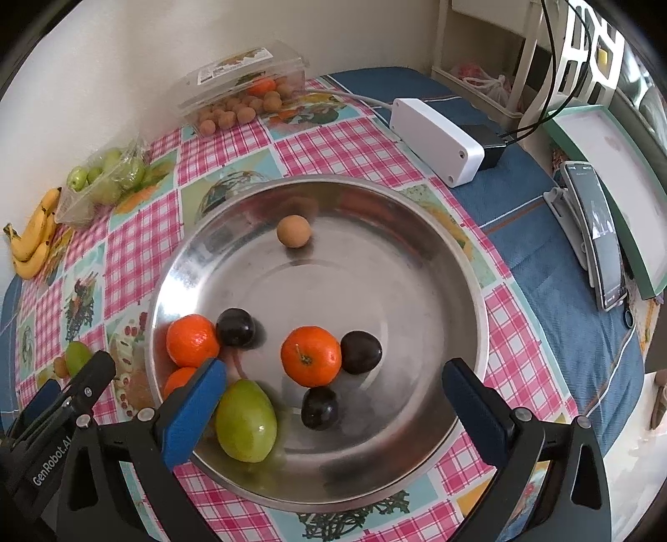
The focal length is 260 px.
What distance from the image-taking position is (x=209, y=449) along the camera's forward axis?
125 millimetres

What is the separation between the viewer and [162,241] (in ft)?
0.707

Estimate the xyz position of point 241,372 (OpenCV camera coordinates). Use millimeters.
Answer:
(-64, 60, 165)

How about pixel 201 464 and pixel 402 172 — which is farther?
pixel 402 172

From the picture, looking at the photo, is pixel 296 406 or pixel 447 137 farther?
pixel 447 137

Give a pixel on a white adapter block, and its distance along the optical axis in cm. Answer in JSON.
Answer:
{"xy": [438, 140], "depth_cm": 19.8}

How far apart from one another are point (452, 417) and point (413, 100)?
29.3 cm

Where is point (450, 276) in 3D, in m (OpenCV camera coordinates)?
(0.078, -0.007, 0.157)

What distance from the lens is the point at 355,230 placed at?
19.4 cm

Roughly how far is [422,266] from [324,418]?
12.0 cm

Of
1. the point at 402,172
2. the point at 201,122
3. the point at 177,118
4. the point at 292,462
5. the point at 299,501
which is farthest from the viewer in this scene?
the point at 177,118

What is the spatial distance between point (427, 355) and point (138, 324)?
0.243 m

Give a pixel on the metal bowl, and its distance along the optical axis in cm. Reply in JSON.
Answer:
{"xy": [459, 267], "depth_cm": 14.9}

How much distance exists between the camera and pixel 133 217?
9.19 inches

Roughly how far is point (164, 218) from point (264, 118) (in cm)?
18.4

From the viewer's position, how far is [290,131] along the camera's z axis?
258 millimetres

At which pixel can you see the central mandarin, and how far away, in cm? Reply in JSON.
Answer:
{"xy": [311, 355], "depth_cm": 13.7}

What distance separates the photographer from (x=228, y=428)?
121 millimetres

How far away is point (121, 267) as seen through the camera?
0.686 ft

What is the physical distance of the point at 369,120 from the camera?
260 millimetres
